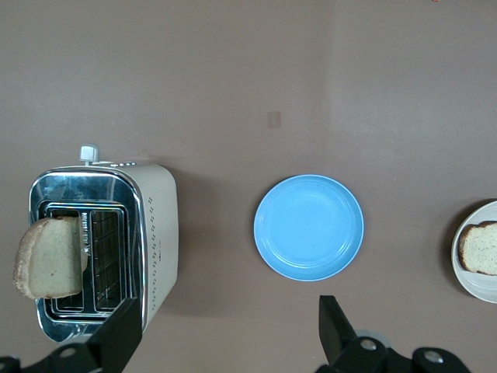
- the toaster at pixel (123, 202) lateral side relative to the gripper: Left.
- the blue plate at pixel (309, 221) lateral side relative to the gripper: Right.
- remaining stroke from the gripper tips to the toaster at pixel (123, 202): 22 cm.
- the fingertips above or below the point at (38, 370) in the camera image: Above.
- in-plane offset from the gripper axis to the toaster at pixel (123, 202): Left: 15 cm / up: 3 cm.
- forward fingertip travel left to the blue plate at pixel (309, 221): 40 cm.
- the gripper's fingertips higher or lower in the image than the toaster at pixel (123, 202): Lower.
